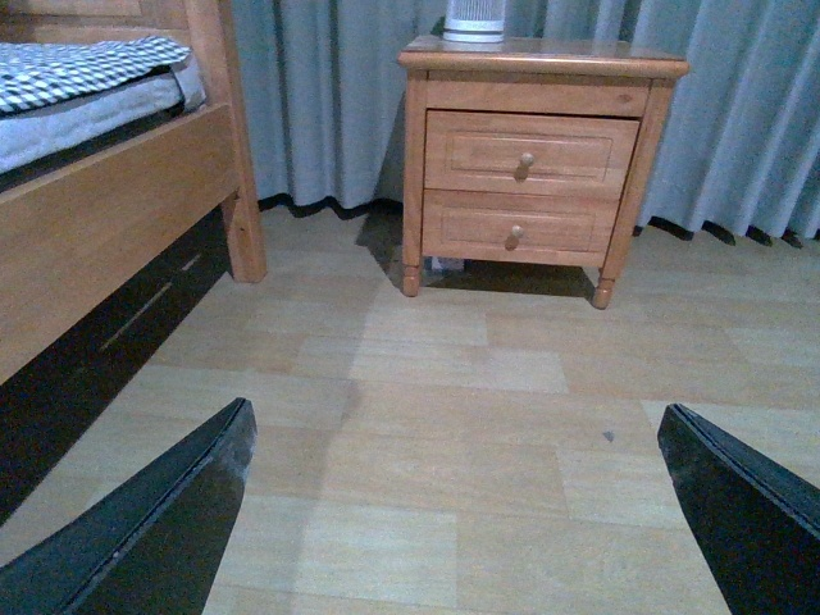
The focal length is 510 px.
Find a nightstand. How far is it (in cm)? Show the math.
Position in the image: (533, 133)
Endpoints: (405, 166), (647, 177)
Size in pixels = √((647 − 405)² + (177 − 166)²) = 242 px
Actual size ≈ 44.2 cm
Depth = focal length × actual size / size in pixels = 510 × 44.2 / 242 = 93.1 cm
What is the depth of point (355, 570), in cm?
58.5
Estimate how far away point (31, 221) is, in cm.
52.5
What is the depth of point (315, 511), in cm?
65.0
